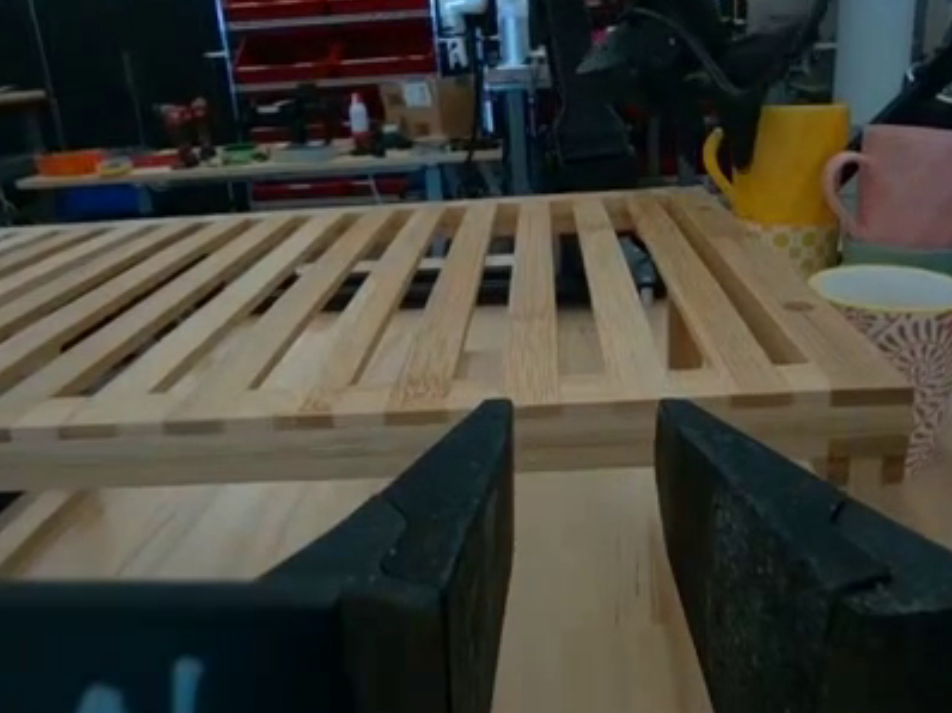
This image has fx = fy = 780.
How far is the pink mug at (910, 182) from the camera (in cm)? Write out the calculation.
True size ≈ 8.1 cm
Edges: (900, 244), (919, 128)
Apparent size = √((919 − 900)² + (244 − 128)²) = 118 px
Distance from the camera = focal length × true size / apparent size = 780 × 8.1 / 118 = 53.5 cm
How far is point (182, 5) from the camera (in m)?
4.298
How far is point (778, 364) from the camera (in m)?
0.193
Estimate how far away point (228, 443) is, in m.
0.189
